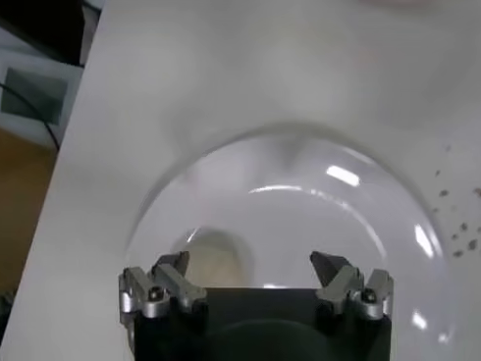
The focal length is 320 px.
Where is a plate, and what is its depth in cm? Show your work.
Pixel: (284, 195)
Endpoints: (171, 180), (448, 278)
Apparent size = √((448 - 171)² + (278 - 180)²) = 294 px
Physical size ≈ 29.7 cm
Depth = focal length × physical size / apparent size = 320 × 29.7 / 294 = 32.3 cm
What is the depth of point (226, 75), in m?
0.349
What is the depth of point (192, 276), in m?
0.321
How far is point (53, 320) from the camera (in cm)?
31.9
